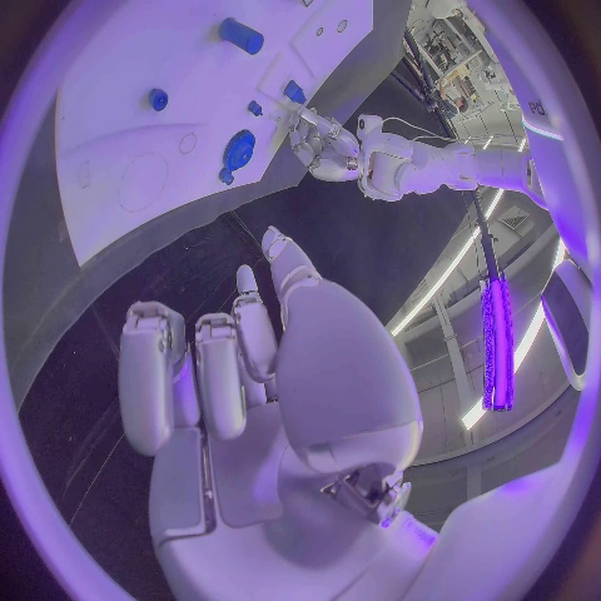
Q1. I need to know: is pixel 224,283 over 2m from the camera?
A1. No.

Q2. depth from camera for pixel 150,293
[meters] Tell me briefly.
A2. It's roughly 0.555m from the lens.

Q3. Out of pixel 344,237 and pixel 172,249, which is closer in? Tell me briefly.
A3. It looks like pixel 172,249 is nearer.

Q4. In terms of depth, which comes first from the camera: pixel 222,123 or pixel 155,281? Tell me briefly.
A4. Pretty sure it's pixel 222,123.

Q5. For this image, determine the depth of pixel 297,214. [meters] Tell me briefly.
A5. Roughly 0.922m.

